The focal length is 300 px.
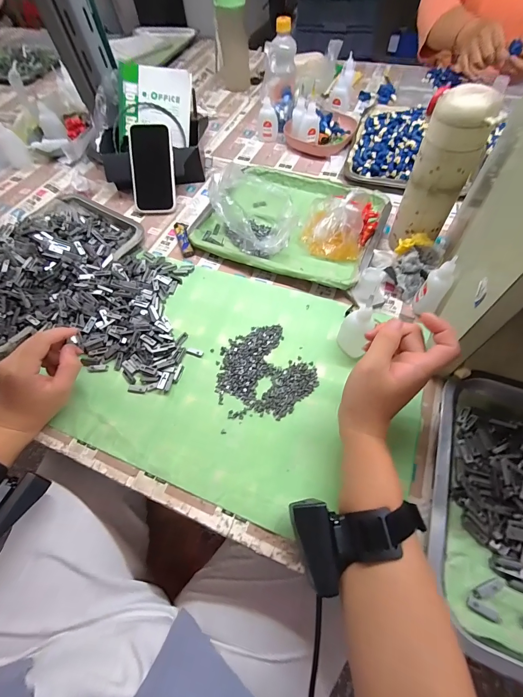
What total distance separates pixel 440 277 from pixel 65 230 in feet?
1.869

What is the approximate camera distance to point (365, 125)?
682mm

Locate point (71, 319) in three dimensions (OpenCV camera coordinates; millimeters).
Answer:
(-275, -42, 438)

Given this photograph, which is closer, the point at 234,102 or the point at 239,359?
the point at 239,359

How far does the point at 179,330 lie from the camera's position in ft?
1.425

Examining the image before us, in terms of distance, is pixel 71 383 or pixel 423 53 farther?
pixel 423 53

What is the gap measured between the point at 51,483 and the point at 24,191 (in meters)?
0.619

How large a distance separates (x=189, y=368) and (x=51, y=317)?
22.0cm

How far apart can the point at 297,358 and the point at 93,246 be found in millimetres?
381

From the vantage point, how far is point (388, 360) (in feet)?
0.908

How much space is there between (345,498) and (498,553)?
0.152m

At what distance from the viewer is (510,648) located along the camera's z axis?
0.805ft

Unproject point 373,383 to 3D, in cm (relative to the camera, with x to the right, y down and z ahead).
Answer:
(10.2, 3.2, 27.7)

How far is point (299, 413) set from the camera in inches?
14.34

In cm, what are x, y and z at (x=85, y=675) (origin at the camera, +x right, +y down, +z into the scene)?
(-15.7, 29.2, 27.0)

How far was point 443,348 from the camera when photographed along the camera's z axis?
27.0cm

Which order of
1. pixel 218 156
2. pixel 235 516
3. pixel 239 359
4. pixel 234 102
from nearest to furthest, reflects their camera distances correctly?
1. pixel 235 516
2. pixel 239 359
3. pixel 218 156
4. pixel 234 102

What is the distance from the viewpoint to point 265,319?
43.8cm

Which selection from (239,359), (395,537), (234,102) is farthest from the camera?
(234,102)

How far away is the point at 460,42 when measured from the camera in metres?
0.736

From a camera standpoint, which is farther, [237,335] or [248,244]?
[248,244]

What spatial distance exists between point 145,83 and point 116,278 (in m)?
0.464

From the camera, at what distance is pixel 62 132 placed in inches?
27.04
